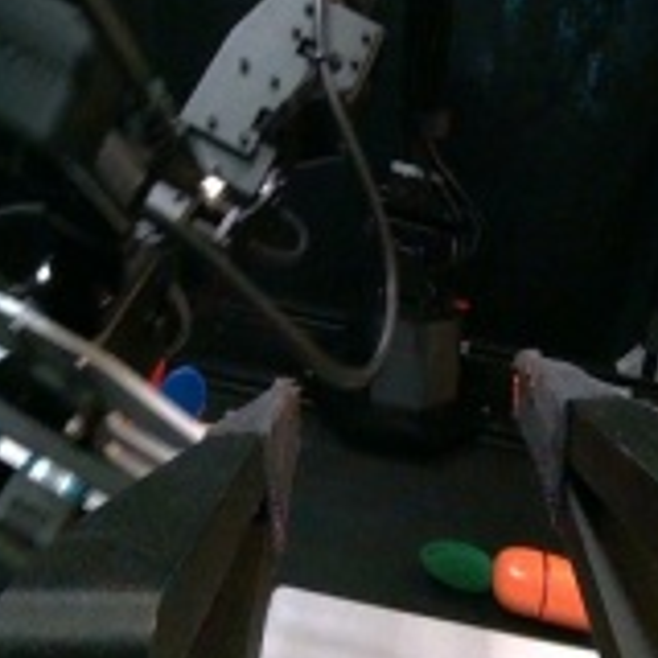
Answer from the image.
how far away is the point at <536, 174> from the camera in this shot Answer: Roughly 86.7 centimetres.
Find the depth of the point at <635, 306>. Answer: Roughly 89.4 centimetres.
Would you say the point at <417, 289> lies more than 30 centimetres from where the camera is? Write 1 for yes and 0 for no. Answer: 1
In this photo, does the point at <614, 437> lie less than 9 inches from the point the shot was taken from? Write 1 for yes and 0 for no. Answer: 1
